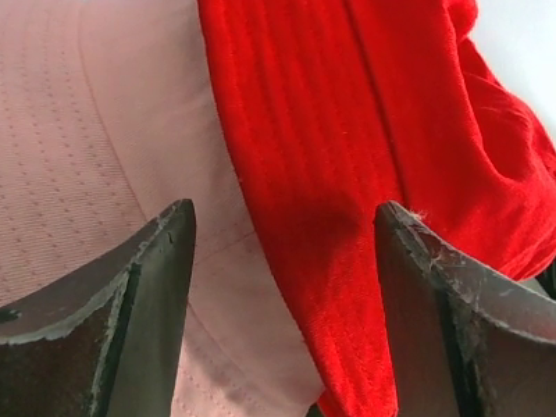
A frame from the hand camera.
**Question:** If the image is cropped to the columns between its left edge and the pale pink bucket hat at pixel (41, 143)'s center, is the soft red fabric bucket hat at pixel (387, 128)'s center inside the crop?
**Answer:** no

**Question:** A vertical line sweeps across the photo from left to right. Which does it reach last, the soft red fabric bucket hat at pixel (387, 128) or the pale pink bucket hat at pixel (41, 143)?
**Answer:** the soft red fabric bucket hat

